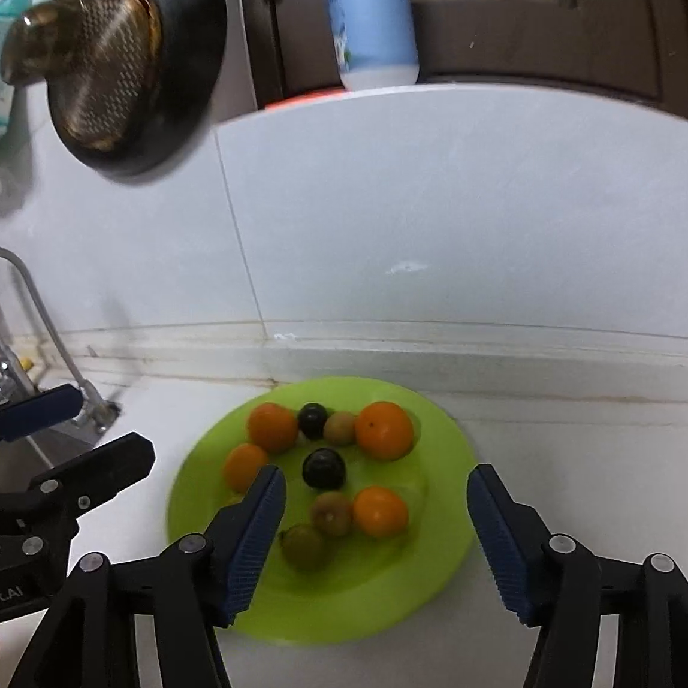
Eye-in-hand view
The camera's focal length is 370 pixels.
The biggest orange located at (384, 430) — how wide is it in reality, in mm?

43 mm.

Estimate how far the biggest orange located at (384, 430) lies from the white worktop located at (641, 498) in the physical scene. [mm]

198 mm.

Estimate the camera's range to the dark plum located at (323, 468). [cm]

23.7 cm.

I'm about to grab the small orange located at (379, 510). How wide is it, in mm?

33 mm.

